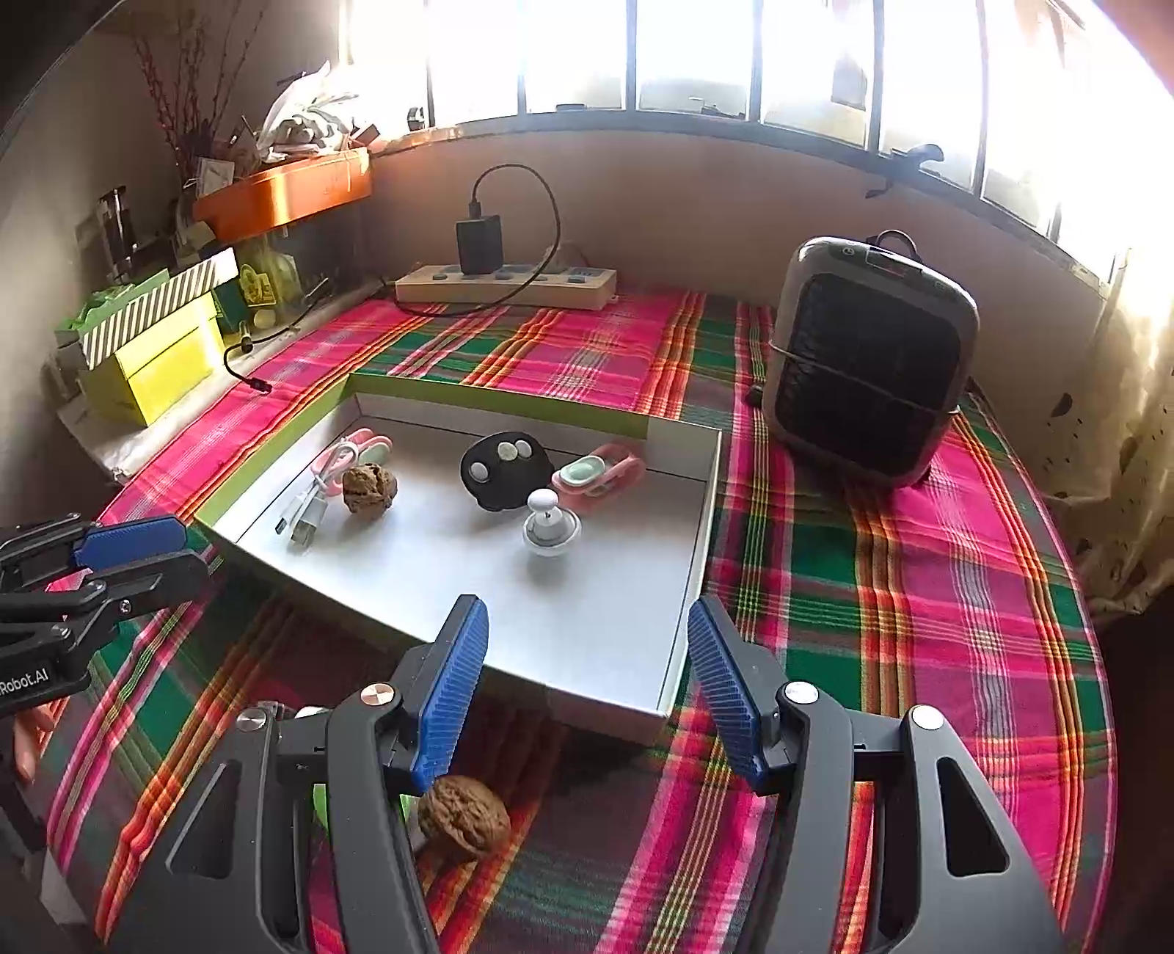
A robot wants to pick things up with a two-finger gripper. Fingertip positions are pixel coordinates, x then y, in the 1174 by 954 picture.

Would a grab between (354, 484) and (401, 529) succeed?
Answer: No

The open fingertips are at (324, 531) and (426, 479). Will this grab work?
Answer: Yes

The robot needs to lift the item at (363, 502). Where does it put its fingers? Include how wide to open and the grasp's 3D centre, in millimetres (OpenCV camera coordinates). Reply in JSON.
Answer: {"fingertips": [[332, 525], [418, 485]], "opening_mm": 52, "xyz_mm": [-110, 7, 221]}

